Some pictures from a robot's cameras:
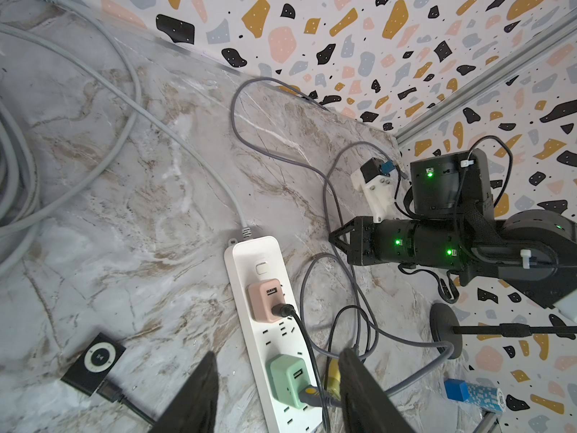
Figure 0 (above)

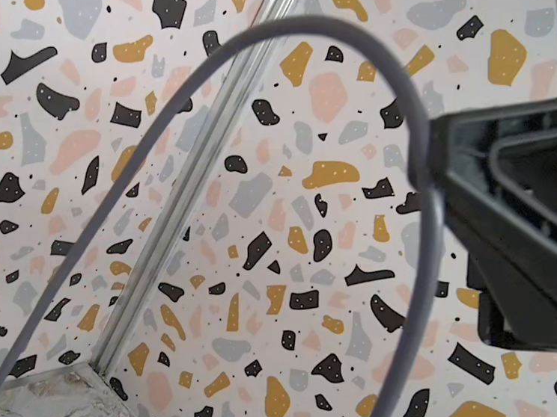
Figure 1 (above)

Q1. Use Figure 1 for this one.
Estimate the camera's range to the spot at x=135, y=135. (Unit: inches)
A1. 25.5

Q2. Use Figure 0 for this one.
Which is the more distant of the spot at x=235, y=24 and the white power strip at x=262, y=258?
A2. spot at x=235, y=24

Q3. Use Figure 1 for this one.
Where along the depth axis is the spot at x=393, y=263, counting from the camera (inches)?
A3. 27.7

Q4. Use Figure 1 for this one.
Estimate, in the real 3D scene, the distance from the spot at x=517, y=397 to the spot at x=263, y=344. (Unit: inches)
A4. 12.7

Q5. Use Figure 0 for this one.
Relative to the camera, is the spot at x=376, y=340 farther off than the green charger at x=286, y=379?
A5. Yep

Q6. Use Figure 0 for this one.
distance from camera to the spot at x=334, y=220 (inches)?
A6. 18.6

